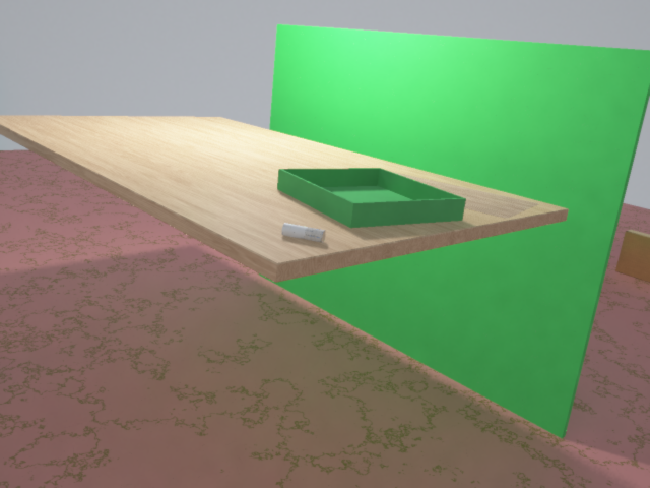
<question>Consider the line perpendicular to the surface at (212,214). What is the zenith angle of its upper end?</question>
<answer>about 0°</answer>
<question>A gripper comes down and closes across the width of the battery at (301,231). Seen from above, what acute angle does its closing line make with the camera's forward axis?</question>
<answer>about 18°</answer>
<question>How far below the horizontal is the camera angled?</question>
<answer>about 17°</answer>
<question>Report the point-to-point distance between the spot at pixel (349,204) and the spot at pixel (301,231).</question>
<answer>about 14.0 centimeters</answer>
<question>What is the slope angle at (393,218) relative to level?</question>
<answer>about 90°</answer>
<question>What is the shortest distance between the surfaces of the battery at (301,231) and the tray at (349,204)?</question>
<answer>about 10.4 centimeters</answer>
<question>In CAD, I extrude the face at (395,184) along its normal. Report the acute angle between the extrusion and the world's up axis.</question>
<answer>about 90°</answer>
